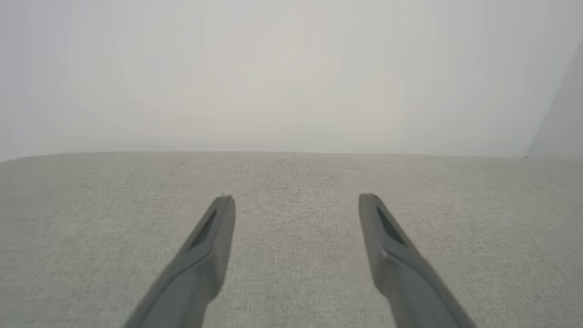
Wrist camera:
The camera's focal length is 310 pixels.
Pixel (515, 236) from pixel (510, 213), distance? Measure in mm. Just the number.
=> 34
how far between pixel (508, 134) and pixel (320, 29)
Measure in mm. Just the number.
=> 496
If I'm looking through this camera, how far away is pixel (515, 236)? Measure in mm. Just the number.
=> 267
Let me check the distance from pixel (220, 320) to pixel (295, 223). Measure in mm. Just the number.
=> 96
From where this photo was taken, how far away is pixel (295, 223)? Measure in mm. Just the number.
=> 265
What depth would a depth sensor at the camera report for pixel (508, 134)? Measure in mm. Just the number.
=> 666
